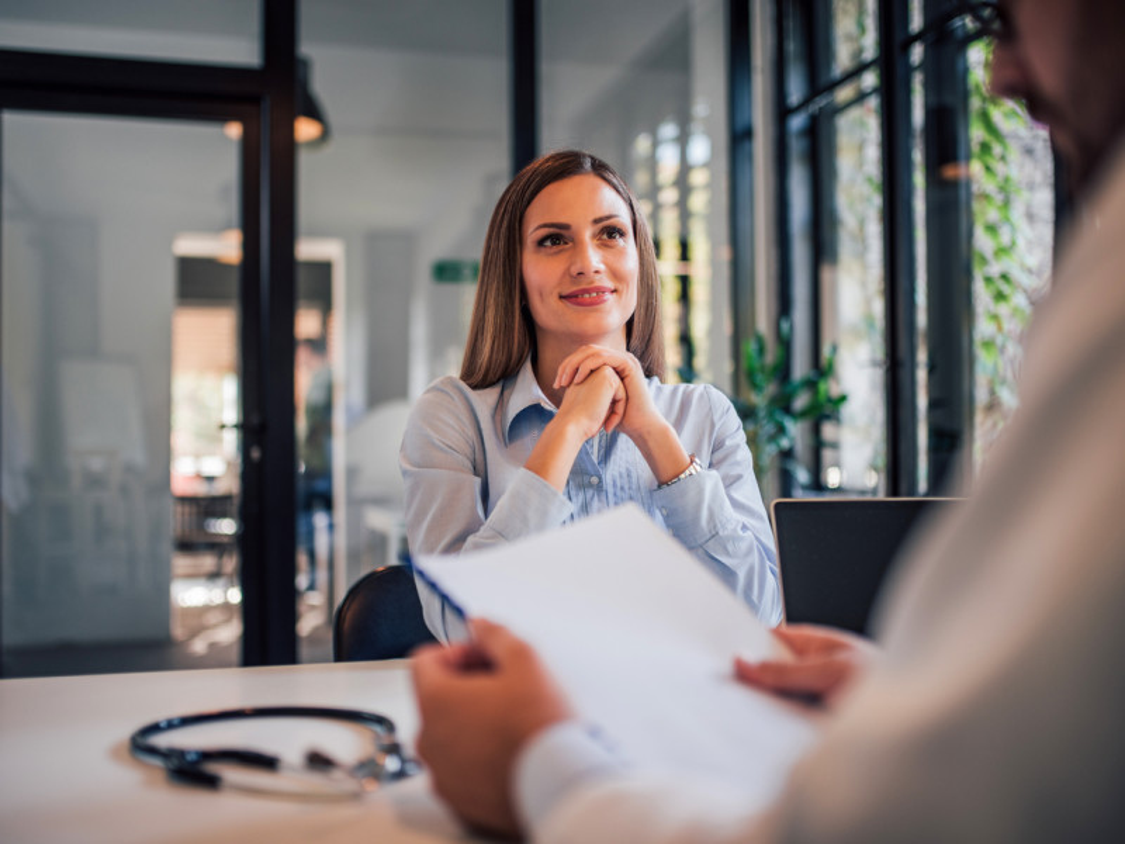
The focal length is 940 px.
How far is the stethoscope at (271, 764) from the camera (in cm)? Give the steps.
Endpoints: (130, 753), (412, 755)
Real span ≈ 23.2 cm
Span in the image = √((412 - 130)² + (755 - 753)²) = 282 px
Depth = focal length · real span / span in the image = 940 · 23.2 / 282 = 77.3 cm
